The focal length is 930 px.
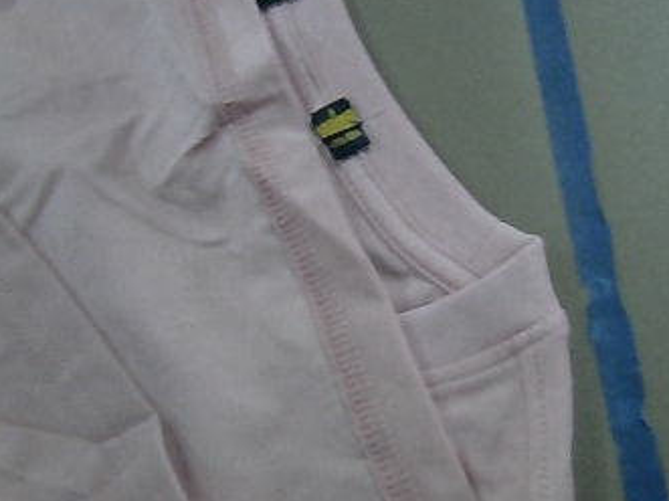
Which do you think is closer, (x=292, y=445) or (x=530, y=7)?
(x=292, y=445)

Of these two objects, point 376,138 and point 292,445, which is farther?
point 376,138

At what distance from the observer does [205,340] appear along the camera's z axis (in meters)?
0.248

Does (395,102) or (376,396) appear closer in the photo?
(376,396)

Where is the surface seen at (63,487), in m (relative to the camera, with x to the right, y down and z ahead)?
(-0.070, 0.062, 0.246)

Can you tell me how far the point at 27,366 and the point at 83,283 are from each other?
27mm

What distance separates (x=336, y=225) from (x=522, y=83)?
0.204 feet

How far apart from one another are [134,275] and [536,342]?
111mm

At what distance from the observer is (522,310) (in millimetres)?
222

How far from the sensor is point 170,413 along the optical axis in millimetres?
244

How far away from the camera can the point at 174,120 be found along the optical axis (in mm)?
274

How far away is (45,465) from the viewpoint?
250mm

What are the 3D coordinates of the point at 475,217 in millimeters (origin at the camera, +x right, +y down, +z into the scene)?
(36, -9, 236)

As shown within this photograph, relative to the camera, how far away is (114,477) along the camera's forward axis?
24.2 centimetres

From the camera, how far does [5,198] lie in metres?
0.283

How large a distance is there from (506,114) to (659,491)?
104 mm

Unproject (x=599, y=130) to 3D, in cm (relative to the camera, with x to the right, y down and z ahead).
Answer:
(6.8, -3.1, 23.7)

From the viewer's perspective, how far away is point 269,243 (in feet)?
0.823

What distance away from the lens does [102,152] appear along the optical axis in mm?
278

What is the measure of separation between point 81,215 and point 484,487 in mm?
138

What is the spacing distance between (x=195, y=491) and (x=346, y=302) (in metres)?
0.061
